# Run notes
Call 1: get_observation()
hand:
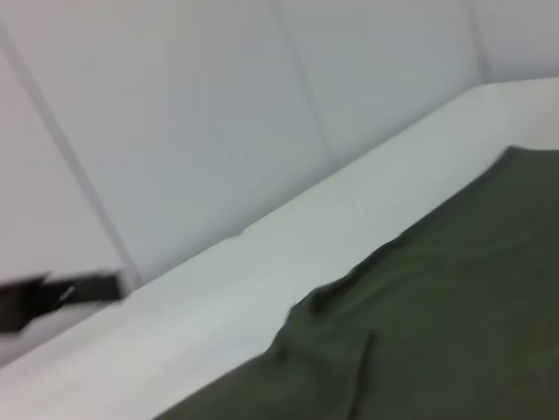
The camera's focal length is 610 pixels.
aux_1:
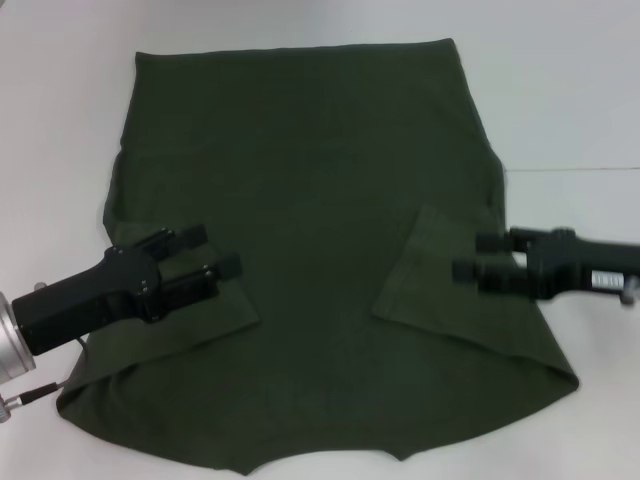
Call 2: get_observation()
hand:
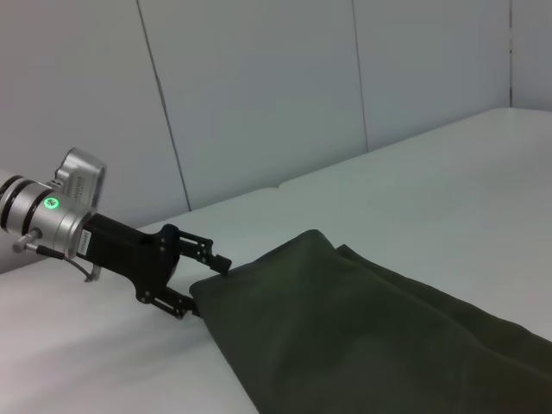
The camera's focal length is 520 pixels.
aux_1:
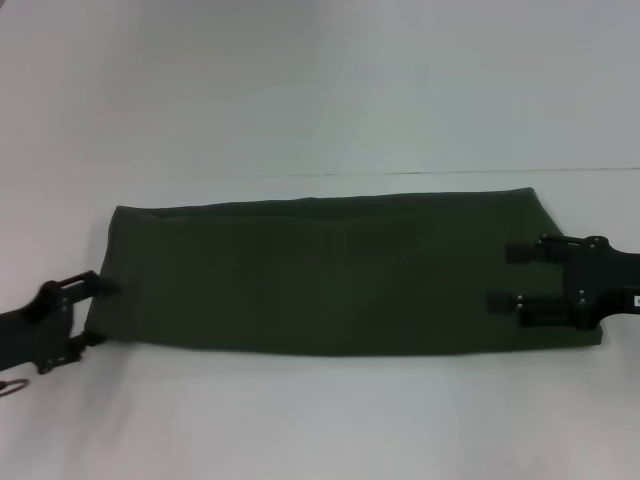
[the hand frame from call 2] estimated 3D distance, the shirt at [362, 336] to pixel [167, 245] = 208 millimeters
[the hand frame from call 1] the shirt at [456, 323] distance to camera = 502 millimeters
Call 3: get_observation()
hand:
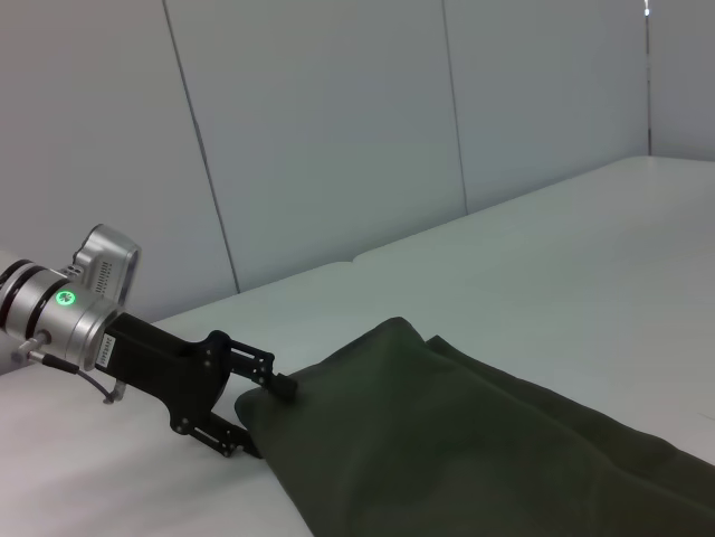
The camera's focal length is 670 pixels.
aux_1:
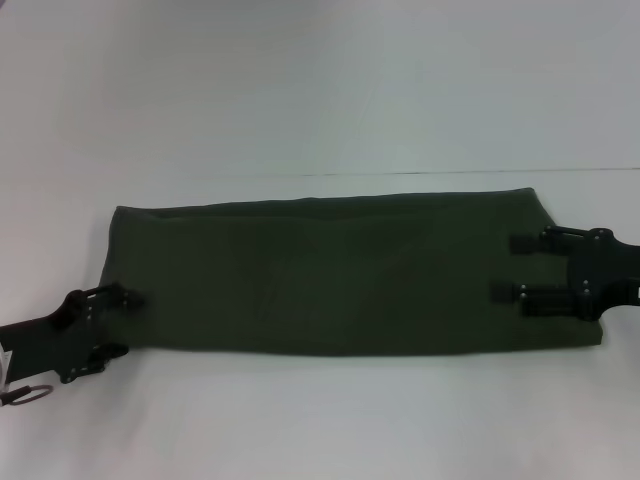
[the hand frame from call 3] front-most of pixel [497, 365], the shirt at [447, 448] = The shirt at [447, 448]
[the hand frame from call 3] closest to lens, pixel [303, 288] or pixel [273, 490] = Pixel [273, 490]
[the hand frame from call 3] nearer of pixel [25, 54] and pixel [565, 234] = Pixel [25, 54]
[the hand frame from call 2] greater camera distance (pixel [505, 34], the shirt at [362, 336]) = Pixel [505, 34]
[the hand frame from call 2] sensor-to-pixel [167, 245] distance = 521 millimeters
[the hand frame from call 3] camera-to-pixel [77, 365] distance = 503 millimeters
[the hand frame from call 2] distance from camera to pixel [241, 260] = 679 millimeters
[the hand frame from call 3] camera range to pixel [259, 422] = 562 millimeters
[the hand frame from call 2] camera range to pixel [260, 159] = 960 millimeters
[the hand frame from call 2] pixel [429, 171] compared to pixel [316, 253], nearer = Pixel [316, 253]
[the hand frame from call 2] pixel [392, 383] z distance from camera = 417 millimeters
